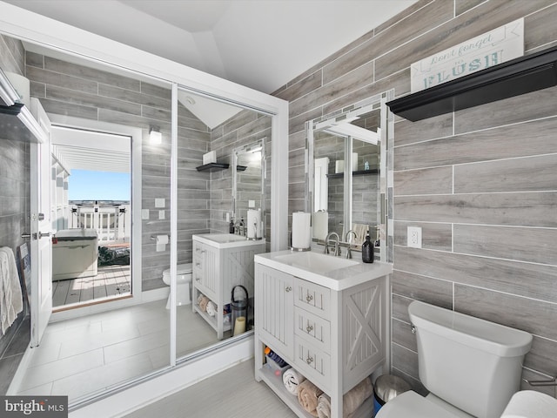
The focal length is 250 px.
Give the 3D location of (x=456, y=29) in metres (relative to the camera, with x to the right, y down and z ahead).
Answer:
(0.96, -0.97, 1.36)

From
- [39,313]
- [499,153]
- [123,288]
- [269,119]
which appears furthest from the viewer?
[269,119]

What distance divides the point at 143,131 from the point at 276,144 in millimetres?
1169

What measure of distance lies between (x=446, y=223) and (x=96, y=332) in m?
2.31

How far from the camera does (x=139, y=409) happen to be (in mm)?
1643

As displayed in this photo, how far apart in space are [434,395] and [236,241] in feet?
5.58

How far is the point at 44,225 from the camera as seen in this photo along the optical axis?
4.92 feet

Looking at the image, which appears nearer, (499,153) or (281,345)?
(499,153)

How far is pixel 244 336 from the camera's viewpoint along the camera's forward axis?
223 cm

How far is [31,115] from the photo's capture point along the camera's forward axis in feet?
4.55

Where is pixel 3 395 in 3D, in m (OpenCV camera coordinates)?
(-1.42, 0.96, 1.31)

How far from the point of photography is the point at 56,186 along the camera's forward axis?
1518 millimetres

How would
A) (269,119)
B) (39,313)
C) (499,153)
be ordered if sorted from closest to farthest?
(499,153) → (39,313) → (269,119)

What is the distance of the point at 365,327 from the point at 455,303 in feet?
1.63

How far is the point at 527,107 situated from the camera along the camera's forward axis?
114 cm

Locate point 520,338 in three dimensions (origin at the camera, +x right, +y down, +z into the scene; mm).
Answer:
(1006, 538, 1055)

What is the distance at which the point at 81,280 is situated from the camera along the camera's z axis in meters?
1.63

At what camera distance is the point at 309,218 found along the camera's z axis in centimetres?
214

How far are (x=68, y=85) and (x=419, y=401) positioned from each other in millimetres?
2567

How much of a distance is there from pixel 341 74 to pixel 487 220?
1434 mm

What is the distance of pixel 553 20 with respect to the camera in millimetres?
1083

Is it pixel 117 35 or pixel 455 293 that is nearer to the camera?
pixel 455 293

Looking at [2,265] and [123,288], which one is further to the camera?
[123,288]
